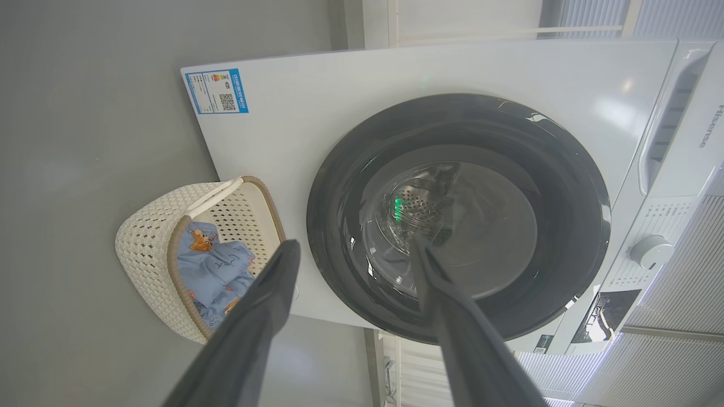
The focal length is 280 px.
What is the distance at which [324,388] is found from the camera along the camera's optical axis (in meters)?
1.212

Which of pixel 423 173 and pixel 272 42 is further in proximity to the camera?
pixel 272 42

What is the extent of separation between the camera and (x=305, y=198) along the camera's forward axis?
514 mm

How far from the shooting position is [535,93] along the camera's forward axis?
34.6 cm

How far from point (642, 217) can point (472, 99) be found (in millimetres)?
305

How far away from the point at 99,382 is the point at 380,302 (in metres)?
0.436

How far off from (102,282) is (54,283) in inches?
2.21

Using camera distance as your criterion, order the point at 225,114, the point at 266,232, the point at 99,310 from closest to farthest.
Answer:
the point at 99,310 < the point at 225,114 < the point at 266,232

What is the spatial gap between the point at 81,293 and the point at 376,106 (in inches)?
17.96

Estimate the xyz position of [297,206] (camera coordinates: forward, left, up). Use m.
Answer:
(0.530, 0.119, -0.015)

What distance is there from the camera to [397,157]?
0.420 meters

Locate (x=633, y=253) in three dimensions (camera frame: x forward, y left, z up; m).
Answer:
(0.410, -0.412, -0.082)

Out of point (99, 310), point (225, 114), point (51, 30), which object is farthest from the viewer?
point (225, 114)

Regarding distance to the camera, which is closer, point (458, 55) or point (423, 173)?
point (458, 55)

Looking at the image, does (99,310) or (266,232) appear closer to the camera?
(99,310)

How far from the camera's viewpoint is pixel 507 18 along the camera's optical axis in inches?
32.72

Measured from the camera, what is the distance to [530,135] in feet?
1.164

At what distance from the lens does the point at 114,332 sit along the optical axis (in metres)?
0.385

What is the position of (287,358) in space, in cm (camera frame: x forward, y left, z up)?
(88.8, 23.2, -50.5)

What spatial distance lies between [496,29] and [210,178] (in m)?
0.916

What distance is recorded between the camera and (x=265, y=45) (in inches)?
27.58

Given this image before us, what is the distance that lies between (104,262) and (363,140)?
389 millimetres

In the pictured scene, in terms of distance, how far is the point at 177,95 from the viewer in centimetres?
46.7
